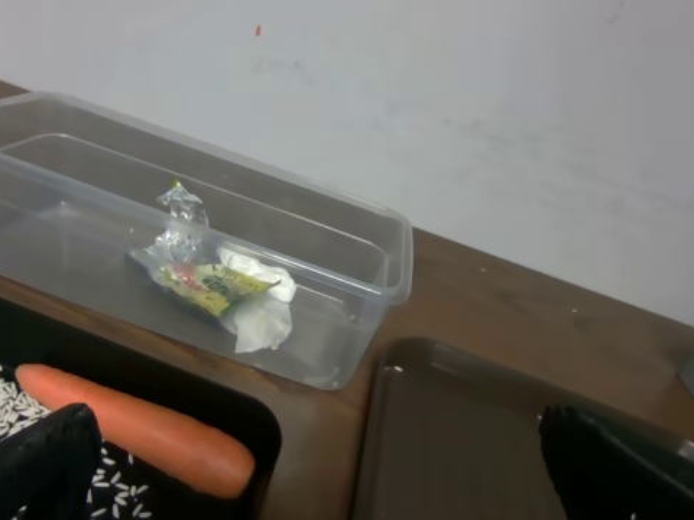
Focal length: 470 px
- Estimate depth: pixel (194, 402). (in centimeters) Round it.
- 25cm from the camera.
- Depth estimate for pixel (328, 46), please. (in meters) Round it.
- I'd estimate 0.54m.
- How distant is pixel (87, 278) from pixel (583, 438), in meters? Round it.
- The distance is about 0.31m.
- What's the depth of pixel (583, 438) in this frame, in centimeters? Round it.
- The camera is 8cm from pixel (583, 438).
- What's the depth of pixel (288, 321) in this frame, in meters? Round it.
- About 0.30m.
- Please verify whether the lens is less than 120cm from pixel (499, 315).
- Yes
